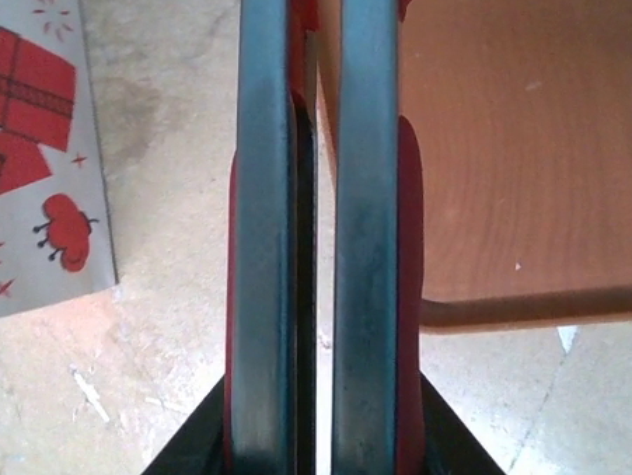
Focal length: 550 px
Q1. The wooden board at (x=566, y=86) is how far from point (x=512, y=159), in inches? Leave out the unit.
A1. 1.3

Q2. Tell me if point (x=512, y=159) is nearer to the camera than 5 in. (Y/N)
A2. N.

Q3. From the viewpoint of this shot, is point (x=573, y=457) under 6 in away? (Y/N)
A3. N.

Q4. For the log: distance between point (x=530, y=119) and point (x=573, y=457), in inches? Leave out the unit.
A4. 5.1

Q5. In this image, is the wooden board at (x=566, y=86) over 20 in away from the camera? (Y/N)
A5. N.

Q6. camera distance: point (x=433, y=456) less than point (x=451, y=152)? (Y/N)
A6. Y.

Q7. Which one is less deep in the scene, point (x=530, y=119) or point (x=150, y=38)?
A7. point (x=530, y=119)

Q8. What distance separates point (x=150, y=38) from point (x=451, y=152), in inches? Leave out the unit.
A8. 6.2

